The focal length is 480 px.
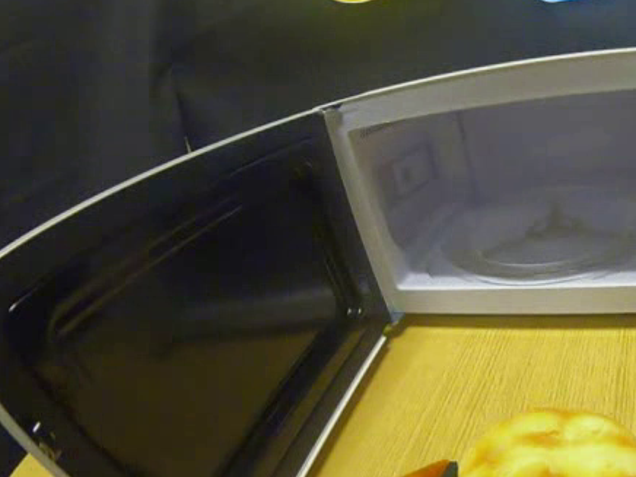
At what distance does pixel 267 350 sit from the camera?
328 millimetres

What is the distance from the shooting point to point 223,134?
3.381 ft

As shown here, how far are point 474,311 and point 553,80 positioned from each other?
23.5 cm

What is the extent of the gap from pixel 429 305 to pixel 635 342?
7.44 inches

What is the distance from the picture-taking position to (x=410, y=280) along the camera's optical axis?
43.9cm

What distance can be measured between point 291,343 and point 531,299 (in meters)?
0.20

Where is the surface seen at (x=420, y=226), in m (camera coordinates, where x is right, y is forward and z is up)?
(0.104, 0.478, 0.013)

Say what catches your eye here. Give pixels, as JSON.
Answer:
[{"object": "glass turntable", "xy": [538, 254]}]

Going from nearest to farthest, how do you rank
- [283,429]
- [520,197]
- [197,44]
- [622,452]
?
[622,452], [283,429], [520,197], [197,44]

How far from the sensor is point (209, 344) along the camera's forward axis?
0.938 feet

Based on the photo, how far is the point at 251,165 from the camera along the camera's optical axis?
1.090 feet

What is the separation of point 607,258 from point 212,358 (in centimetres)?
32.4

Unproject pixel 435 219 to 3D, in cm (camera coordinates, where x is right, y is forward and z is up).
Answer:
(12.5, 50.2, 2.3)

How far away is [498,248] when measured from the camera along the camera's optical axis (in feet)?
1.43

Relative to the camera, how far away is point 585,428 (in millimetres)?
113

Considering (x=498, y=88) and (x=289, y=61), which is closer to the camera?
(x=498, y=88)

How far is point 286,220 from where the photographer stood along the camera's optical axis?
369mm

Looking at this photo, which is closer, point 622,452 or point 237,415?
point 622,452
